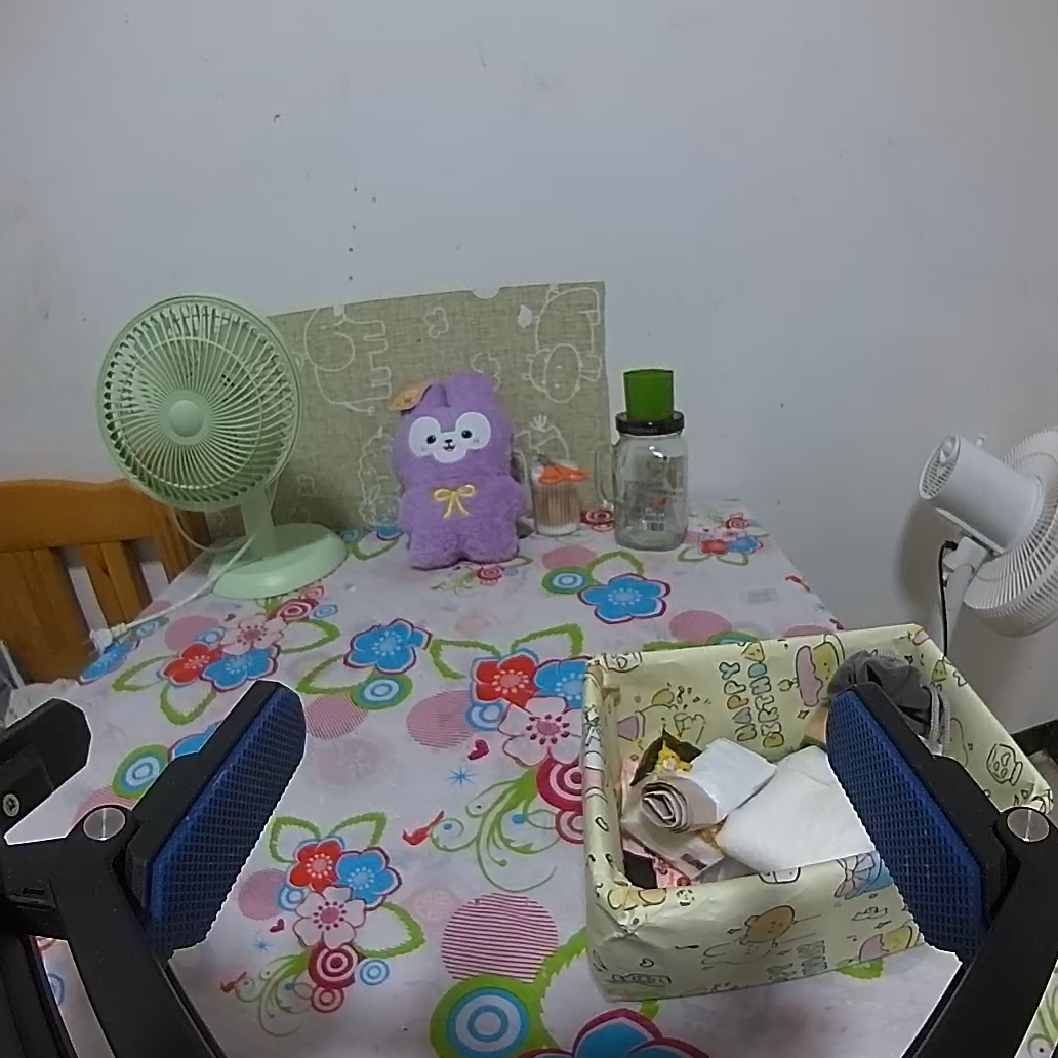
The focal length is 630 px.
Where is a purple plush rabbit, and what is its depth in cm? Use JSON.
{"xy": [463, 501], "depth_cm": 65.4}
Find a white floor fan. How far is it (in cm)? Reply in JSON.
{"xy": [1039, 511], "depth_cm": 62.6}
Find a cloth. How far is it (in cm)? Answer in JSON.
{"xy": [452, 1015], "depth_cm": 21.6}
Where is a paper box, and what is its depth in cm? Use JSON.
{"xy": [816, 918], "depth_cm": 18.2}
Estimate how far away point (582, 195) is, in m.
0.677
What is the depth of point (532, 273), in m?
0.708
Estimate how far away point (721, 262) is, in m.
0.713
